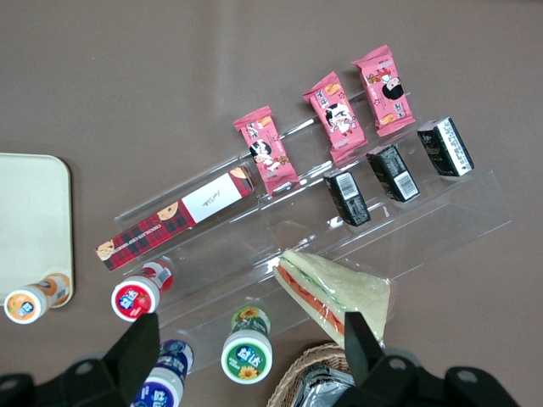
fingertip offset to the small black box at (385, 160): Right by 146 millimeters, then up by 74 millimeters, then forward by 264 millimeters.
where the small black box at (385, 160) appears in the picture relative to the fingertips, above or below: Above.
